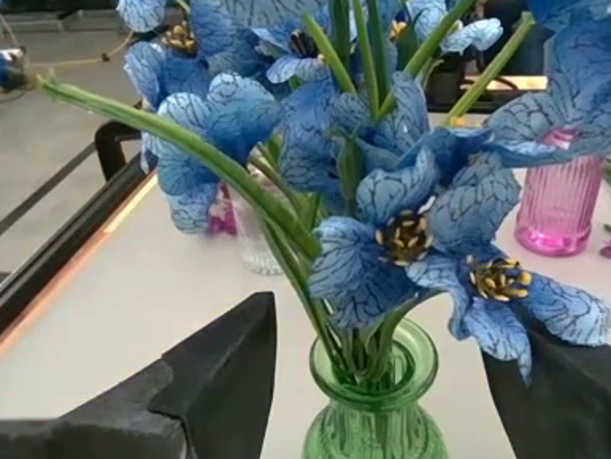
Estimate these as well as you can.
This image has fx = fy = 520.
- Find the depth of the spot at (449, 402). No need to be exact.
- Seen from the camera, the spot at (449, 402) lies at a depth of 343 millimetres.
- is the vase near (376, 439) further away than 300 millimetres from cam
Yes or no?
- no
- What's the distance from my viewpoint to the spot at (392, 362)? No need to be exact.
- The distance from the camera to the spot at (392, 362) is 190 millimetres.
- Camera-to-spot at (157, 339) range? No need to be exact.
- In camera coordinates, the spot at (157, 339) has a depth of 417 millimetres.
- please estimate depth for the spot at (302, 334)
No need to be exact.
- Seen from the camera, the spot at (302, 334) lies at a depth of 407 millimetres.
